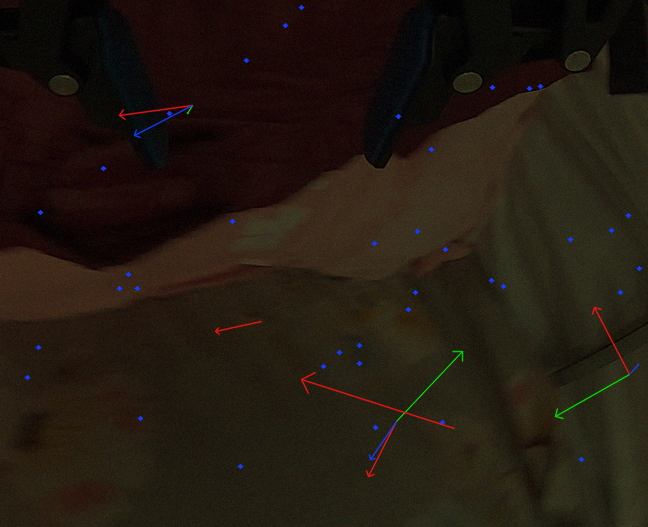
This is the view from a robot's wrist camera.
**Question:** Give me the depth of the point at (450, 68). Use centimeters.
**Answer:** The camera is 7.1 cm from the point at (450, 68).

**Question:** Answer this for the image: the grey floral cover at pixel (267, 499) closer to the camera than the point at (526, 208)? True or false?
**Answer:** true

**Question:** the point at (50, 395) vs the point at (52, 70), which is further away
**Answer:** The point at (50, 395) is more distant.

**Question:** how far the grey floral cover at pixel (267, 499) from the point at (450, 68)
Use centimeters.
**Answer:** I get 42.6 cm.

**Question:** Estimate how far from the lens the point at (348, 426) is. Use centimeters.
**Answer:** About 49.1 cm from the camera.

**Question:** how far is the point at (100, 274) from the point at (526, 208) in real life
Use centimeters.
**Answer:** It's about 70.6 cm.

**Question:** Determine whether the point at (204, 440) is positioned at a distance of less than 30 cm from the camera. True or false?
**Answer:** false

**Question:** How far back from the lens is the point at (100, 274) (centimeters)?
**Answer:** Looks like 42.2 cm.

